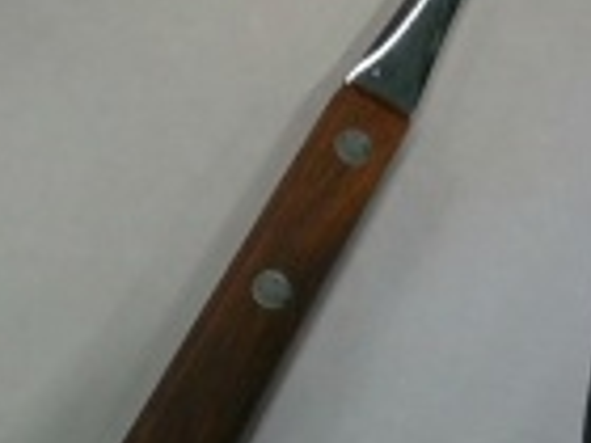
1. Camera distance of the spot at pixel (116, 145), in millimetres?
Its depth is about 151 mm.
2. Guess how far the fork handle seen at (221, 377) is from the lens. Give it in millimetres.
Estimated at 138 mm.
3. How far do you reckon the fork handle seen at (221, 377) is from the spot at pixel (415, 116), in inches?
Just about 2.3 in.
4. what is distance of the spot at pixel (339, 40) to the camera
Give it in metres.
Approximately 0.163 m.
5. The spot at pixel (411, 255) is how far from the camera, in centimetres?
Close to 15.6 cm.
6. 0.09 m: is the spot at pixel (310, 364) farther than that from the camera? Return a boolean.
true
